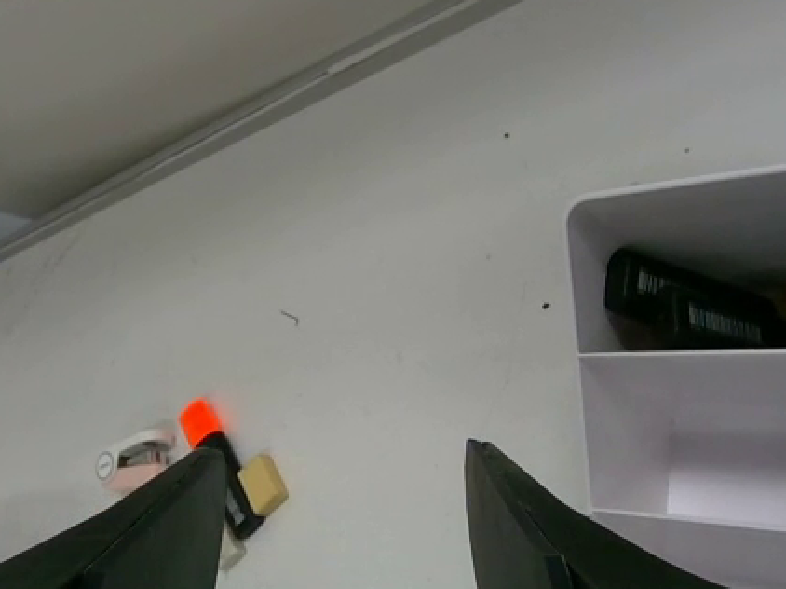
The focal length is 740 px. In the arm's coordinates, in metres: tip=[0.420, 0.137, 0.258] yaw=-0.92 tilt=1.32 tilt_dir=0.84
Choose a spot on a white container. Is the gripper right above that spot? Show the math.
White container: pixel (758, 466)
Spot straight below the gripper: (674, 563)
Gap right in the picture ≈ 0.042 m
Gap up in the picture ≈ 0.035 m
Picture right, in the arm's axes = (cos(yaw), sin(yaw)) = (cos(-0.92), sin(-0.92)) = (0.606, -0.796)
Picture up, in the arm's axes = (-sin(yaw), cos(yaw)) = (0.796, 0.606)
Move = gap right × picture right + gap up × picture up = 0.042 × (0.606, -0.796) + 0.035 × (0.796, 0.606) = (0.053, -0.012) m
Target = tip + move = (0.420, 0.137) + (0.053, -0.012) = (0.473, 0.125) m
Distance to move = √(0.053² + (-0.012)²) = 0.054 m
Lined up (within 0.02 m)? 0.054 ≥ 0.02, so no
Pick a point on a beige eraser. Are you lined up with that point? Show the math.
Beige eraser: pixel (265, 489)
Spot straight below the gripper: (674, 563)
Gap right in the picture ≈ -0.233 m
Gap up in the picture ≈ 0.063 m
Picture right, in the arm's axes = (cos(yaw), sin(yaw)) = (cos(-0.92), sin(-0.92)) = (0.606, -0.796)
Picture up, in the arm's axes = (-sin(yaw), cos(yaw)) = (0.796, 0.606)
Move = gap right × picture right + gap up × picture up = -0.233 × (0.606, -0.796) + 0.063 × (0.796, 0.606) = (-0.091, 0.224) m
Target = tip + move = (0.420, 0.137) + (-0.091, 0.224) = (0.329, 0.361) m
Distance to move = √((-0.091)² + 0.224²) = 0.242 m
Lined up (within 0.02 m)? 0.242 ≥ 0.02, so no
